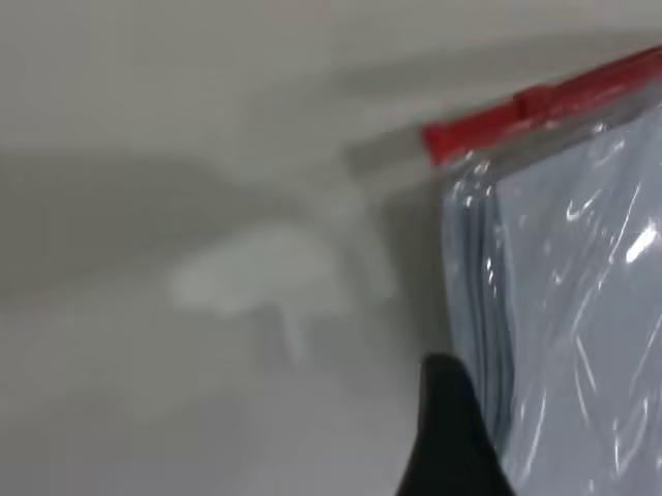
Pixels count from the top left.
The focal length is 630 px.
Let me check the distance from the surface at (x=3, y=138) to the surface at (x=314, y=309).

about 10.6 cm

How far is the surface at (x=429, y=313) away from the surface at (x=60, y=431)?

about 12.6 cm

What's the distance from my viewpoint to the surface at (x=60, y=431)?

about 18.3 cm

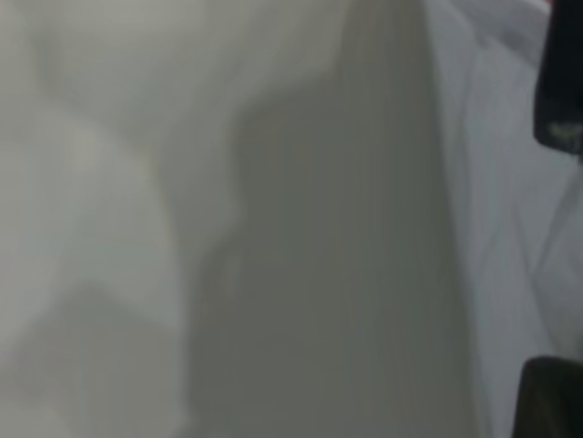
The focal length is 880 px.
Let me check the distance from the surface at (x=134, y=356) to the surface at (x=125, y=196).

about 4.7 cm

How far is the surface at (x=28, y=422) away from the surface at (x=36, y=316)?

about 2.7 cm

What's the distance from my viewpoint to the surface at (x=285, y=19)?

about 29.2 cm

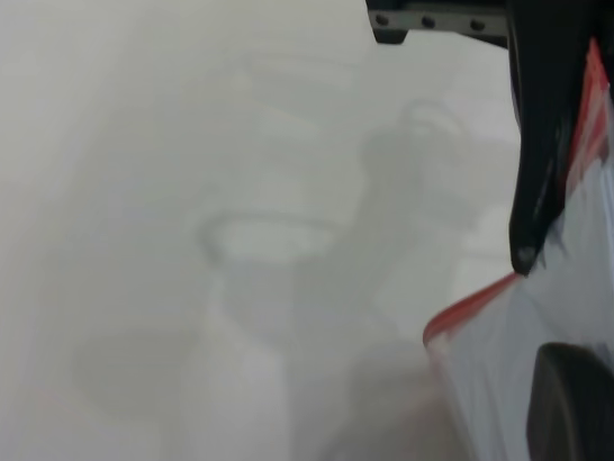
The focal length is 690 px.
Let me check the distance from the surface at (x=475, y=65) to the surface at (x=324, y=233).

about 20.3 cm

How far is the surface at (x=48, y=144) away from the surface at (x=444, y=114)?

about 24.6 cm

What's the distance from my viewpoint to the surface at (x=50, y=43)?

about 45.5 cm

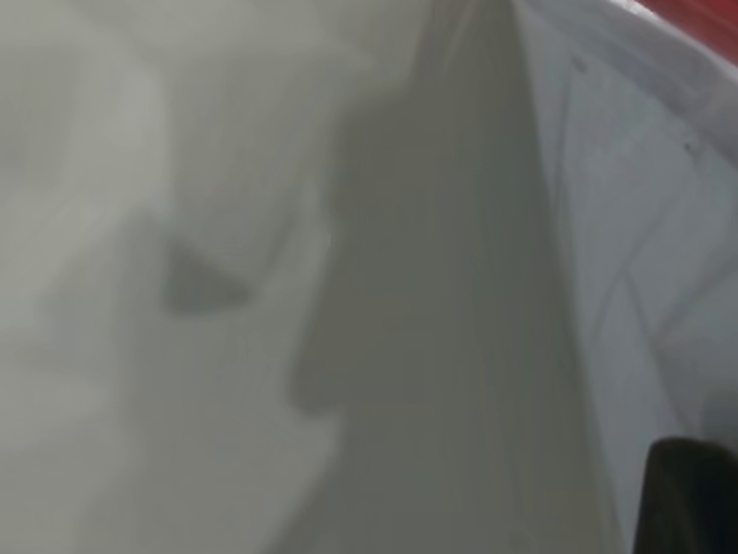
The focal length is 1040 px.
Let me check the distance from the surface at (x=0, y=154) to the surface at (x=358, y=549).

about 11.8 cm

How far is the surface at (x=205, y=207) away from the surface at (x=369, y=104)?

about 5.4 cm

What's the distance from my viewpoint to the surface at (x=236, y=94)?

about 25.8 cm

